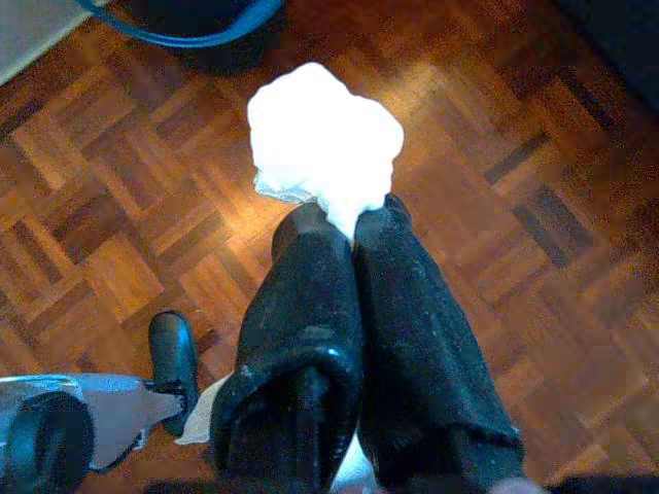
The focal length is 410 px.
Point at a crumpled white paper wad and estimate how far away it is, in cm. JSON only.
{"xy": [322, 137], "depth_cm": 8.3}
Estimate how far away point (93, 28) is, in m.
0.705
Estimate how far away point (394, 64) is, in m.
0.677
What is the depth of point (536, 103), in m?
0.667
